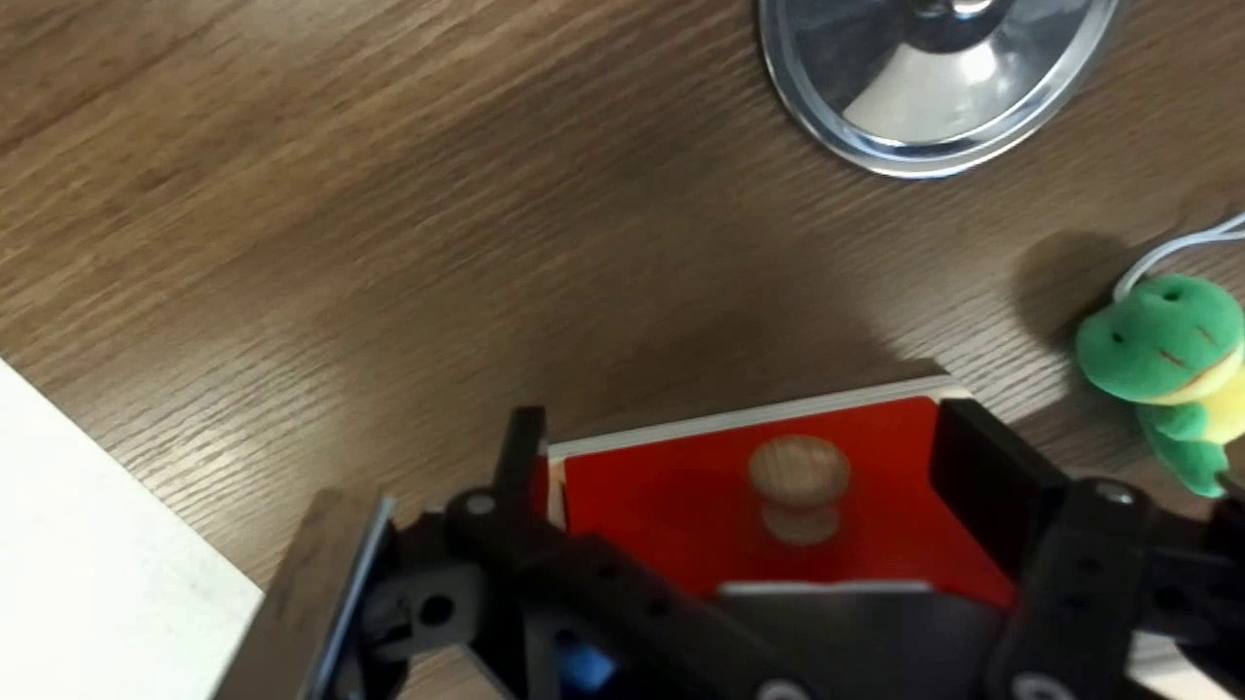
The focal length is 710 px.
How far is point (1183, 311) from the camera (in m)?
0.20
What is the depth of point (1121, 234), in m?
0.21
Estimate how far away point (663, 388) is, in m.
0.22
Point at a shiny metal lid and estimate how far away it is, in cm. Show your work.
Pixel: (918, 81)
Opposite edges: (777, 89), (1074, 89)
Apparent size = 1074 − 777 = 297 px
Real size ≈ 8.1 cm
Depth = focal length × real size ÷ apparent size = 710 × 8.1 ÷ 297 = 19.4 cm
